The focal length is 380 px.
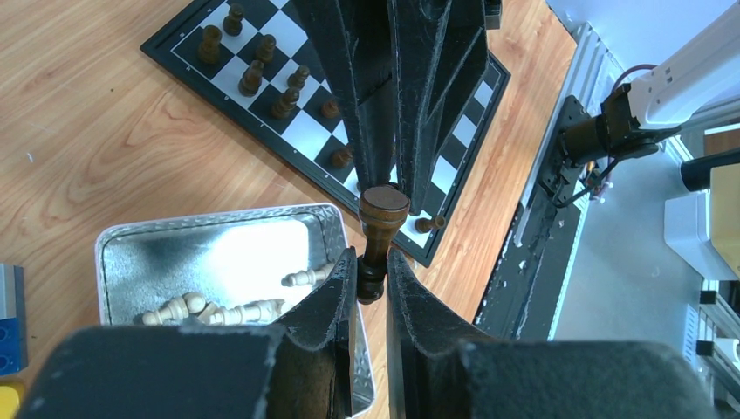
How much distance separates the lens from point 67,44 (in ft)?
0.923

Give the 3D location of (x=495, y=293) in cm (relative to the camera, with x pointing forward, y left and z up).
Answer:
(46.1, -14.5, -9.9)

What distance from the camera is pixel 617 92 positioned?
0.497m

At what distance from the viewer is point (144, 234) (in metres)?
0.281

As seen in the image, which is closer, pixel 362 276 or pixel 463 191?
pixel 362 276

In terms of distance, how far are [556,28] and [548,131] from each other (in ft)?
0.723

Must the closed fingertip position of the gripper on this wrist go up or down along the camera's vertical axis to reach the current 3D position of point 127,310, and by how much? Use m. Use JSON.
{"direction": "down", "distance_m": 0.052}

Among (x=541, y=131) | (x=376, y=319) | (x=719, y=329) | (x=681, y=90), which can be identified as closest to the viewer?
(x=376, y=319)

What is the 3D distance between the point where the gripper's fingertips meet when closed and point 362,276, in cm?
1.2

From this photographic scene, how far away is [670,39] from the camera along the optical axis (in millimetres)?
690

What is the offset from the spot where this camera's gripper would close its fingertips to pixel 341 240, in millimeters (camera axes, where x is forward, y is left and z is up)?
(173, 28, -6)

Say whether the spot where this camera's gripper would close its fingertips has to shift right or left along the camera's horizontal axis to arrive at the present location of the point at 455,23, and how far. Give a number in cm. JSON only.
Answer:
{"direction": "right", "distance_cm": 3.3}

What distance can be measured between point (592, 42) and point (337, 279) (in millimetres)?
826

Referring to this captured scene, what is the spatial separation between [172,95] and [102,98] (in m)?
0.049

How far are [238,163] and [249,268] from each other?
0.302 ft

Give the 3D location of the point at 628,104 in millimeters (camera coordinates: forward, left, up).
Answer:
(474, -320, 138)

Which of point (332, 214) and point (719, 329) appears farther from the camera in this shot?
point (719, 329)

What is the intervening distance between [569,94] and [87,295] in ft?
2.260

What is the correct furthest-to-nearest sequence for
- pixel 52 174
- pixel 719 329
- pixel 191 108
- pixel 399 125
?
1. pixel 719 329
2. pixel 191 108
3. pixel 52 174
4. pixel 399 125

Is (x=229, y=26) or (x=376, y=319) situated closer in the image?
(x=229, y=26)

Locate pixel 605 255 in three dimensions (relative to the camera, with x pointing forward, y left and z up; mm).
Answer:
(599, -365, -67)

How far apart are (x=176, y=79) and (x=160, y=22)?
0.053 metres

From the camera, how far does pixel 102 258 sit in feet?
0.815

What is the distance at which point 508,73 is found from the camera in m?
0.526

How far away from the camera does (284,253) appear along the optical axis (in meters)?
0.335

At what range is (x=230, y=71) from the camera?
0.321 metres

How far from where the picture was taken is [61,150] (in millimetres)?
267
